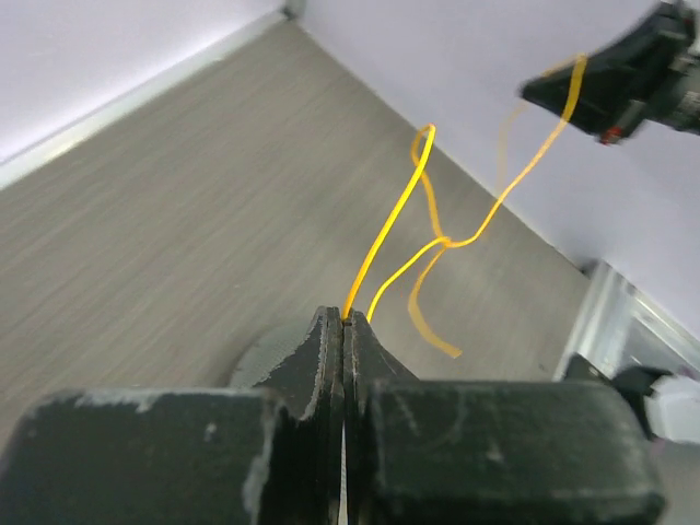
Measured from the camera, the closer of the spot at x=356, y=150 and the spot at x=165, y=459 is the spot at x=165, y=459.
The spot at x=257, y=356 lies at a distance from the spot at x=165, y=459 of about 42.7 centimeters.
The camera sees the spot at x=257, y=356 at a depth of 44.2 centimeters.
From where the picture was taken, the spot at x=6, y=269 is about 45.1 centimeters away.
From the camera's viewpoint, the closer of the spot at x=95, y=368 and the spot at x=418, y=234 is the spot at x=95, y=368.
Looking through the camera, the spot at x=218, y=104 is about 62.5 centimeters away.
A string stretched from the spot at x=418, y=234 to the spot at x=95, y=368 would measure 45.5 centimeters.
